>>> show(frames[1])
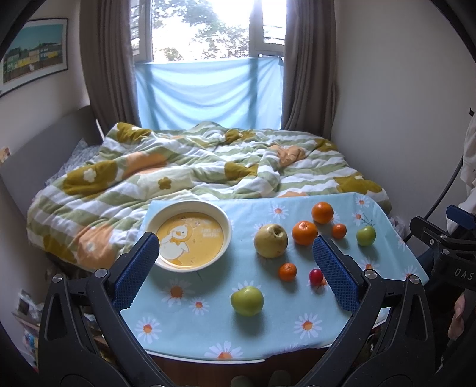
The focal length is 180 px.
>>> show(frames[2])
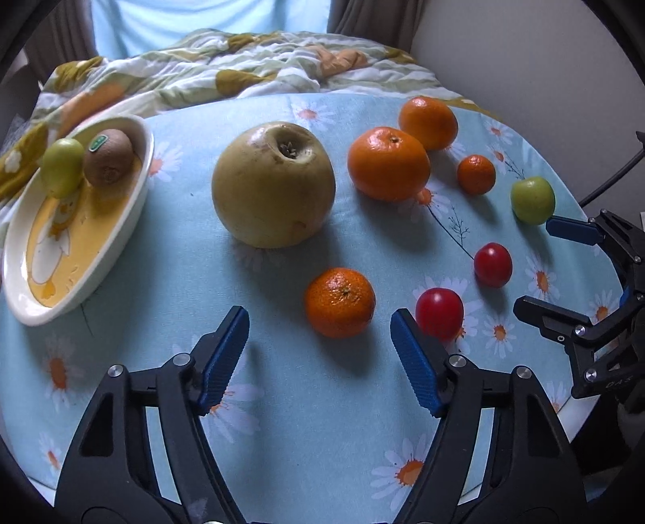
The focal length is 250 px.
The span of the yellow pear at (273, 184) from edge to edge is 0.065 m.
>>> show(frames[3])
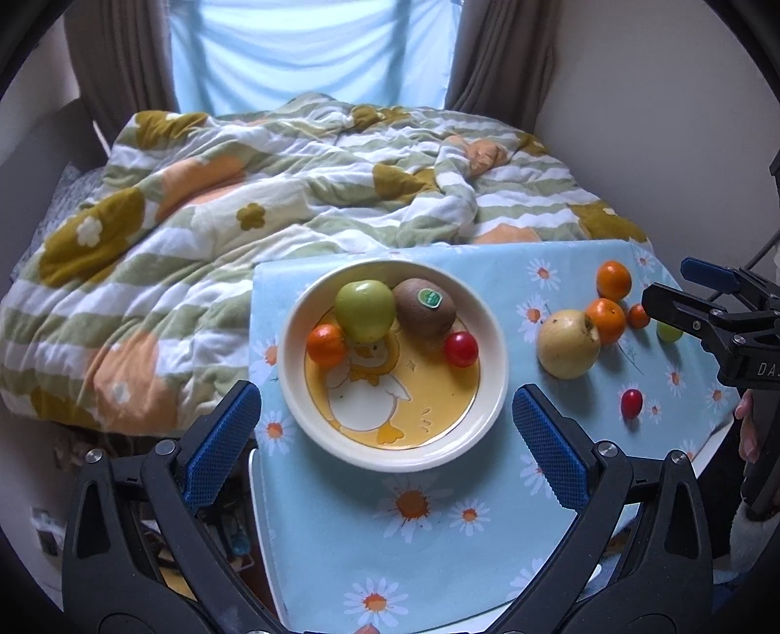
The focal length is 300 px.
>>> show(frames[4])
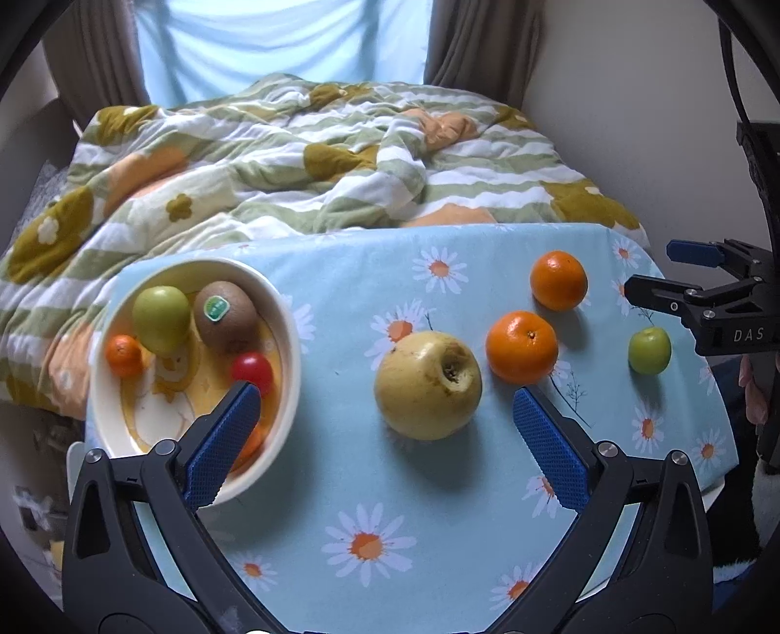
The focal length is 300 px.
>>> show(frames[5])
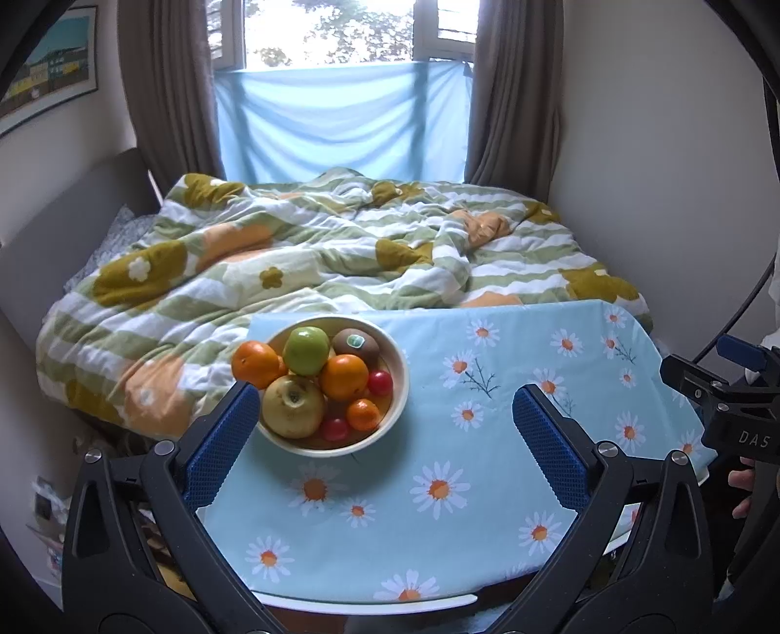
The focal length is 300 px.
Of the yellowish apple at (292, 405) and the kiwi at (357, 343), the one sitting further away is the kiwi.
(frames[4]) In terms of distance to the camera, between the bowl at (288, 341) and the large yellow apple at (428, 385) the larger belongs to the bowl.
